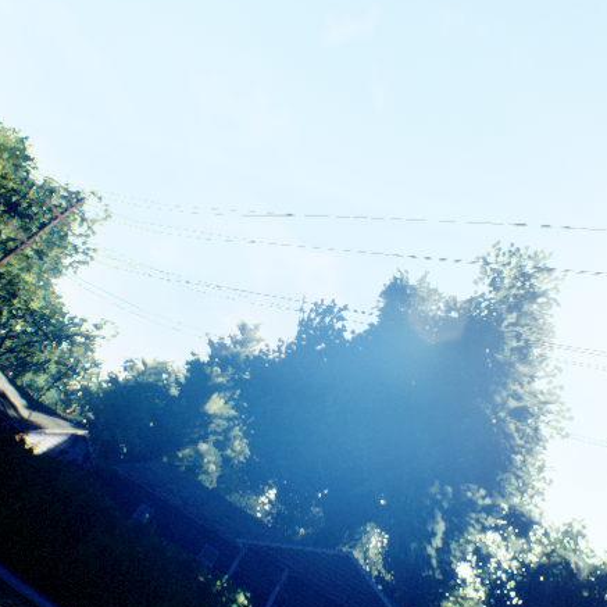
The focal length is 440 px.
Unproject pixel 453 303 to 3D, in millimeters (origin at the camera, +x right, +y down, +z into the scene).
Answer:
(10848, 148, 30631)

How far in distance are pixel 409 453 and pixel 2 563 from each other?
61.0ft

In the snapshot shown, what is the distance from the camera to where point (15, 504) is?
1582cm

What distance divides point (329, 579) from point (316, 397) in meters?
11.0

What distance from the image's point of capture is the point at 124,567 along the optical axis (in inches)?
585

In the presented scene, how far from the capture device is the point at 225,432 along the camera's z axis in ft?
248

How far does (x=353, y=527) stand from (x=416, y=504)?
254 inches

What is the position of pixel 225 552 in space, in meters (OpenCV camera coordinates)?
(-4.60, 15.51, 27.72)

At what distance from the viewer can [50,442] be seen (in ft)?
117

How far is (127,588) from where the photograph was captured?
14.6m

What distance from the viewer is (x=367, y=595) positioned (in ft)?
71.8

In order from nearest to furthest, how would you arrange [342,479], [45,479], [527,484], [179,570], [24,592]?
[24,592] < [179,570] < [45,479] < [342,479] < [527,484]

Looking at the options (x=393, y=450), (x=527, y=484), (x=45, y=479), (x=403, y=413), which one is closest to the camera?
(x=45, y=479)

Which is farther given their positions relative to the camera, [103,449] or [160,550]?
[103,449]

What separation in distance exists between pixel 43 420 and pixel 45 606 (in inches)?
980

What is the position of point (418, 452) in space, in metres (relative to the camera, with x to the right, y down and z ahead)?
(6.96, 8.91, 25.42)

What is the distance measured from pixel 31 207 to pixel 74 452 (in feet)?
86.5

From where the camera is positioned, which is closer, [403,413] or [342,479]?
[403,413]

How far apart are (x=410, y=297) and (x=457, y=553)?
19.4 meters

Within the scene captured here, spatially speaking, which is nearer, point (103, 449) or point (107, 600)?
point (107, 600)

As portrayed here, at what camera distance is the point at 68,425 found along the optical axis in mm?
36886

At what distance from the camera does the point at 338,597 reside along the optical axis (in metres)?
21.9

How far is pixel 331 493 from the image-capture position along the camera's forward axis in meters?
30.2
